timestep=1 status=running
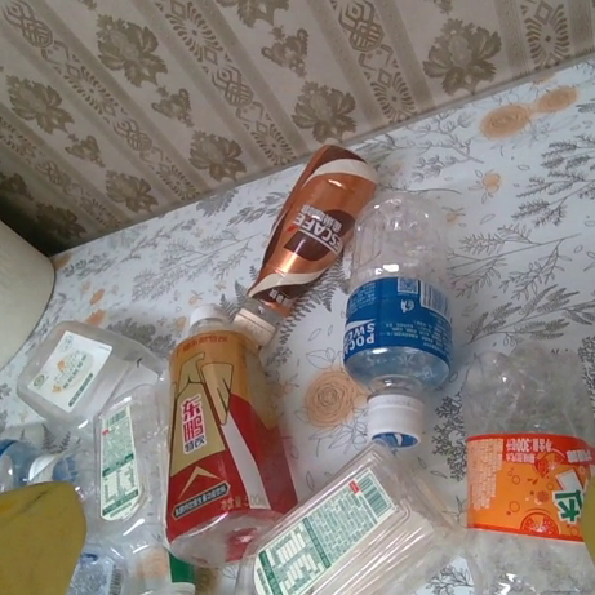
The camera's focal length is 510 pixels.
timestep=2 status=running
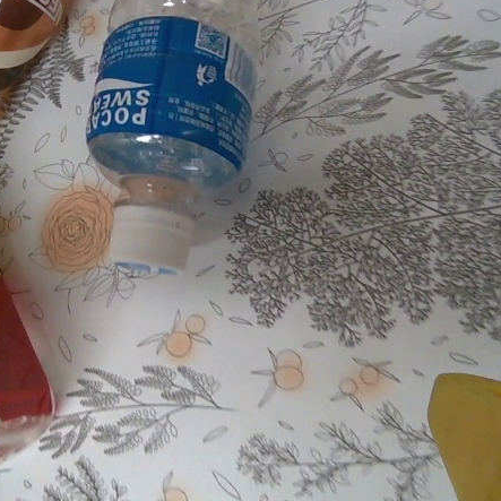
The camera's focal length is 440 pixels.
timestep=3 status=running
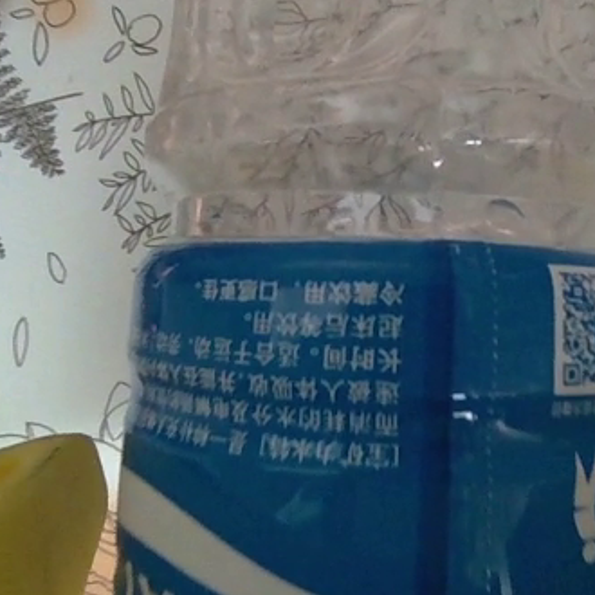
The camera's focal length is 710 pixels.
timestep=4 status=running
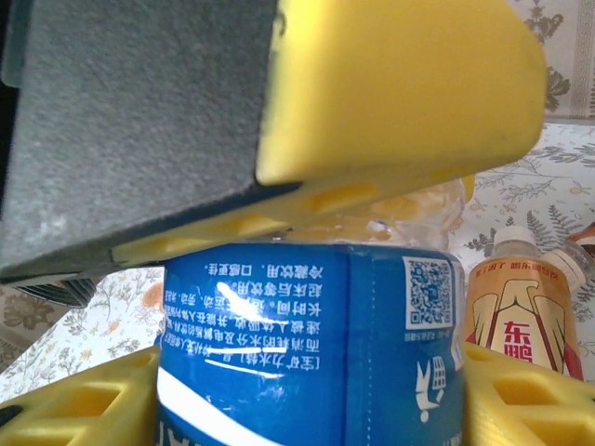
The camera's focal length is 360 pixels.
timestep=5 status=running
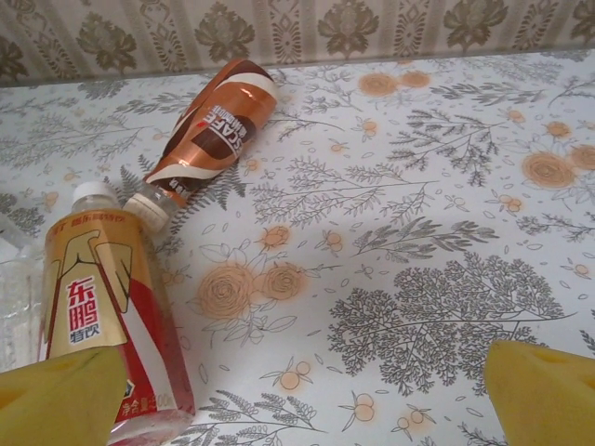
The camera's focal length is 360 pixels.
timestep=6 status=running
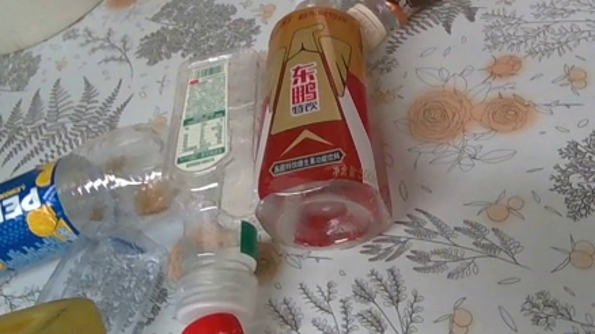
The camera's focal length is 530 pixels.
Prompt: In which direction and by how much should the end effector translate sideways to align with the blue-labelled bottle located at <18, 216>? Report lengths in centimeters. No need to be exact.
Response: Something like 20 cm to the left.

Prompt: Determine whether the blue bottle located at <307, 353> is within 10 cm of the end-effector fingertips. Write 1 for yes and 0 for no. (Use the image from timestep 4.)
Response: 1

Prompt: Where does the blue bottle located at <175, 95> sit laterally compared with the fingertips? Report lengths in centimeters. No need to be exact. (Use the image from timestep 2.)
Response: 1 cm to the left, roughly.

